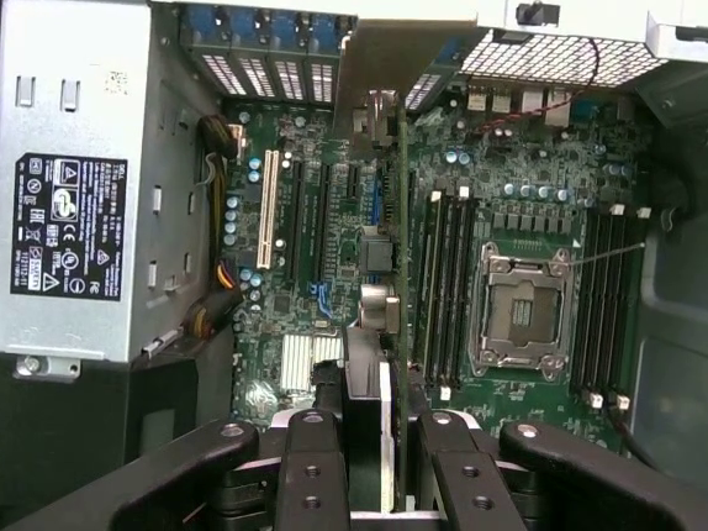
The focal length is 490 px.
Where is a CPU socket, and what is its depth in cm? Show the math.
Position in the image: (522, 295)
Endpoints: (517, 367), (526, 258)
Apparent size = √((526 - 517)² + (367 - 258)²) = 109 px
Actual size ≈ 8.2 cm
Distance = focal length × actual size / apparent size = 490 × 8.2 / 109 = 36.9 cm
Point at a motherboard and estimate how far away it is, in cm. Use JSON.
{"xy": [528, 213], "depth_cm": 36.7}
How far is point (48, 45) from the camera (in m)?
0.214
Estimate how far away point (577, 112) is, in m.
0.358
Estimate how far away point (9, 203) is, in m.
0.217
